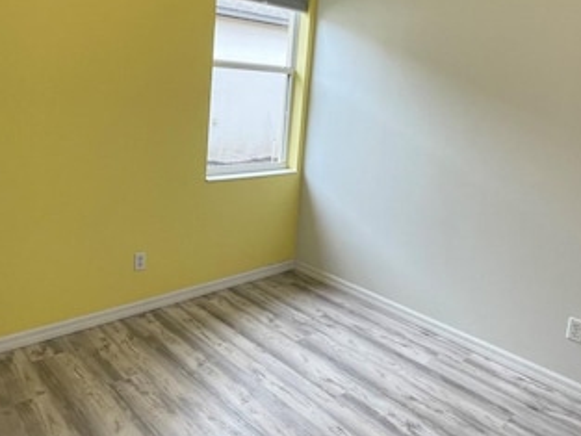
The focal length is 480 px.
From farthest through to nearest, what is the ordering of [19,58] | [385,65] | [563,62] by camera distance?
[385,65] > [563,62] > [19,58]

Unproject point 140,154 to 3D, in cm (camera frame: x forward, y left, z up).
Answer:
(258, 86, 36)

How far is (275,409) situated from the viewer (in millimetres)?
2205

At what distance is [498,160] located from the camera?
2.65m

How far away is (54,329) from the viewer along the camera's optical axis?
97.8 inches

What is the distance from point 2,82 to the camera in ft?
6.45

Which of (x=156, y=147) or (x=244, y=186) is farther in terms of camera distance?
(x=244, y=186)

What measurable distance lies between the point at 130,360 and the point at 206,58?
1.71 meters

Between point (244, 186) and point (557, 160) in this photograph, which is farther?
point (244, 186)

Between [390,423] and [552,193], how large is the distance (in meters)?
1.34

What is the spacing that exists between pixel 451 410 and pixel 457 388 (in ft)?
0.63

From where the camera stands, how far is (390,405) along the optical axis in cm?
234

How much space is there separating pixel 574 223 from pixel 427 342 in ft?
3.26

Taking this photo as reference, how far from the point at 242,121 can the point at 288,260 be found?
3.79 feet

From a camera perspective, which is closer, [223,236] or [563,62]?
[563,62]

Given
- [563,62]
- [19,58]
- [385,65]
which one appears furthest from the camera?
[385,65]

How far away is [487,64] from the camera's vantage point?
2.59 meters

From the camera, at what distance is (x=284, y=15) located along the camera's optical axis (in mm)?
3250

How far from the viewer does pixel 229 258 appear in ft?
10.8

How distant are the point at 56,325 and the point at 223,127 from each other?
5.02ft

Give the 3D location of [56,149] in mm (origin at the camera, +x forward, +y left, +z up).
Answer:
(2228, 1167, 346)

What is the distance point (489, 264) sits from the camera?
278 cm

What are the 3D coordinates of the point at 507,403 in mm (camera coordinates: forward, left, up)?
(2475, -973, -825)
